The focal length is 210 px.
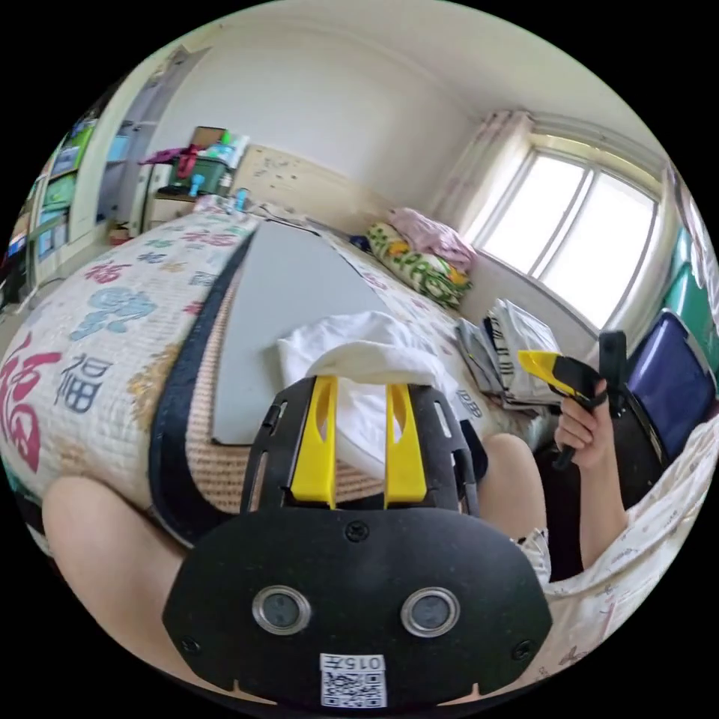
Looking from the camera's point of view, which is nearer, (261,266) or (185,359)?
(185,359)

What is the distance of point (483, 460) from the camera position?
0.405 meters

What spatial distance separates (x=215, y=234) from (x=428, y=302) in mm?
1418

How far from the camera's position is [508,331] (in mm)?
713

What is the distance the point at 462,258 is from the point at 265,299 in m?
1.834

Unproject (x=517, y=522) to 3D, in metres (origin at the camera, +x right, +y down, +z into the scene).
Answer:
(0.315, 0.319, 0.290)

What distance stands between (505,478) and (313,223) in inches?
101.80

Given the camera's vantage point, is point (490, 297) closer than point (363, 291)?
No

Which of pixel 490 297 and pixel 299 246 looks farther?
pixel 490 297

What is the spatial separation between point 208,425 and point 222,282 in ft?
1.261

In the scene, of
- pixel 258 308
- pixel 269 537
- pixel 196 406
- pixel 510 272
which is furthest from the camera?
pixel 510 272

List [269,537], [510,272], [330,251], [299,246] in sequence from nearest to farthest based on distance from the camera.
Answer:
[269,537]
[299,246]
[330,251]
[510,272]

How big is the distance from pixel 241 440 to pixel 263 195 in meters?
2.563

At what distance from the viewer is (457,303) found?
183.7 centimetres

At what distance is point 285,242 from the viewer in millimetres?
929

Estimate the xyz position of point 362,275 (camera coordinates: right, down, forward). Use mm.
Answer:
(-9, -490, 1072)

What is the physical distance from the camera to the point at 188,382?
0.219 meters

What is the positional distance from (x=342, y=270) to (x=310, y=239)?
64.1 cm

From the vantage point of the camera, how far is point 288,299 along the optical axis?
483 mm

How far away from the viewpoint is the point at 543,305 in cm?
128.0

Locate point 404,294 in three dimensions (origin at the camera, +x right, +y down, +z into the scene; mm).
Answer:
(252, -442, 1242)

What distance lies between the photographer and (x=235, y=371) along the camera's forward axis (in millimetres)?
267

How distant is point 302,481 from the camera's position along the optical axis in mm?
64
